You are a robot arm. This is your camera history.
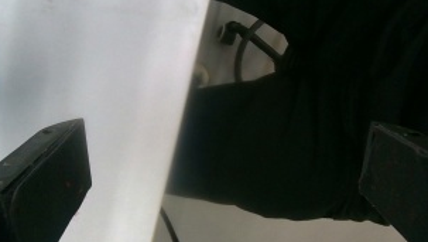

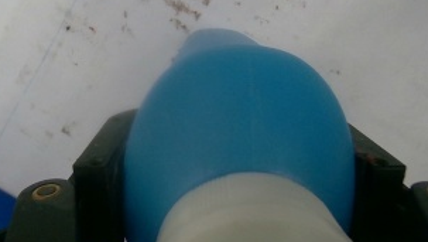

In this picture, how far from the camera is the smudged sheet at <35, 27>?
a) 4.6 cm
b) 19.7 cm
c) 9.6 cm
b
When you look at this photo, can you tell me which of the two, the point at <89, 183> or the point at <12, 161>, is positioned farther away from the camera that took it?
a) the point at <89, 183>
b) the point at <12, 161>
b
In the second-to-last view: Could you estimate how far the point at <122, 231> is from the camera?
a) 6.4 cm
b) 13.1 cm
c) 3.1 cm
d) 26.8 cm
d
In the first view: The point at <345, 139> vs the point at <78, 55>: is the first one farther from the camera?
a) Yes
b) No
a
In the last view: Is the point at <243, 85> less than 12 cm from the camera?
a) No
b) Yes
b
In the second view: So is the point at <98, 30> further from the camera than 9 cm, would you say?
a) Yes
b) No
a
